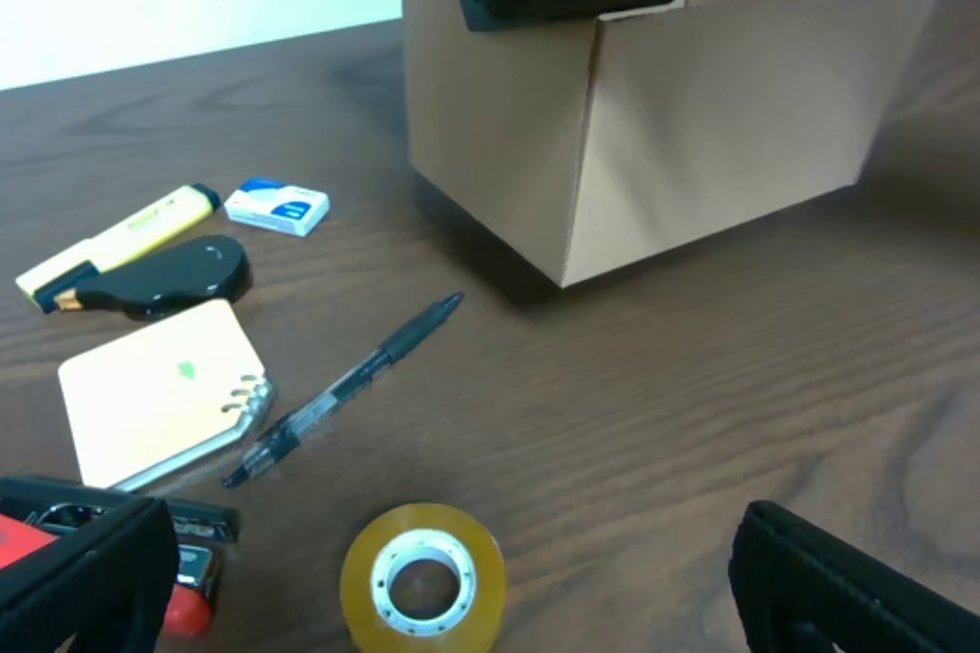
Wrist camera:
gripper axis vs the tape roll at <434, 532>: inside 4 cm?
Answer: Nope.
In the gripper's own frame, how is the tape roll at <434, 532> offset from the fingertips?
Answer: Left by 0.5 cm; down by 9.0 cm; forward by 8.8 cm.
